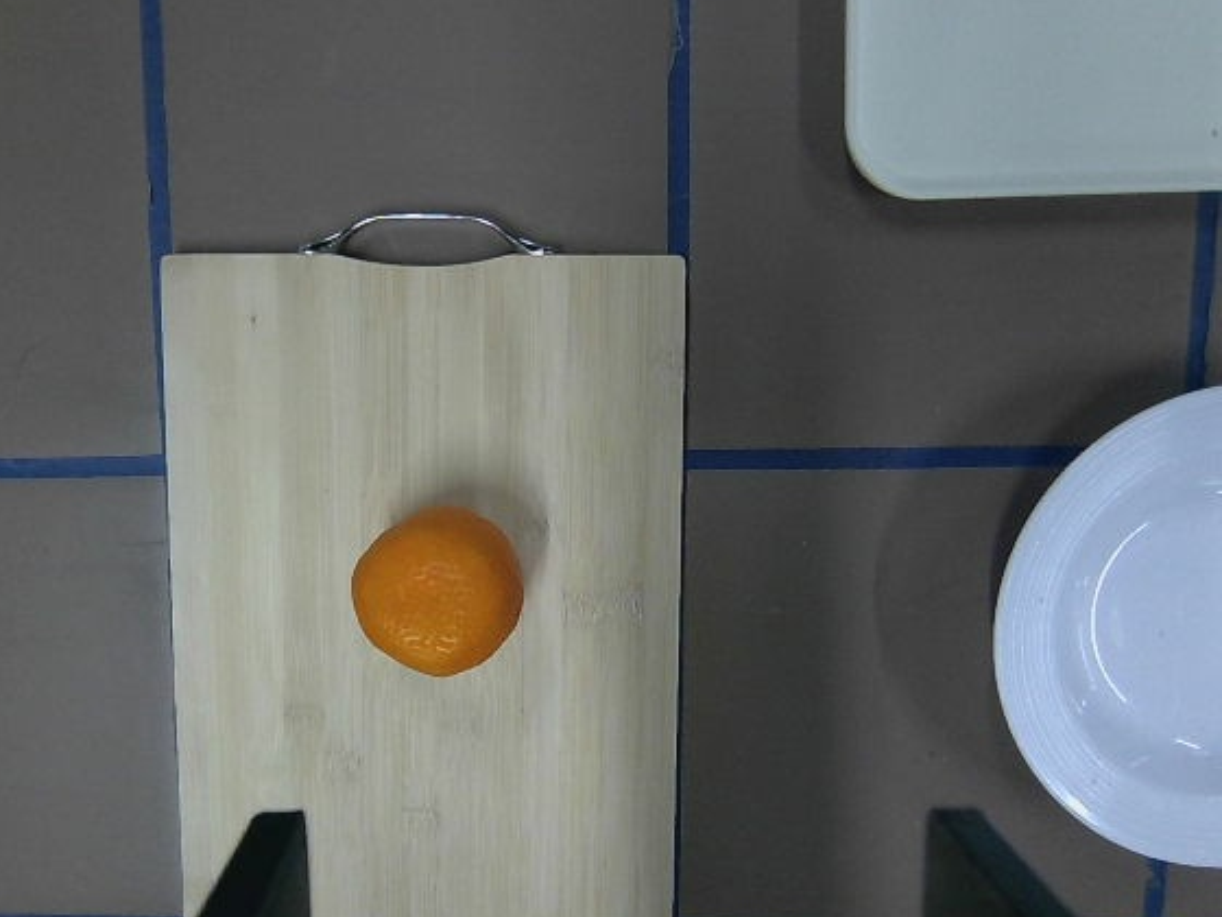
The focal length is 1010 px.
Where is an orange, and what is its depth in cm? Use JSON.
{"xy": [439, 581], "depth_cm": 40.9}
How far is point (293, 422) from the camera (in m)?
0.474
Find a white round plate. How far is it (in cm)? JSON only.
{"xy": [1107, 623], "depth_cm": 46.9}
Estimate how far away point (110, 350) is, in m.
0.483
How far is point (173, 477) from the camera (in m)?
0.480
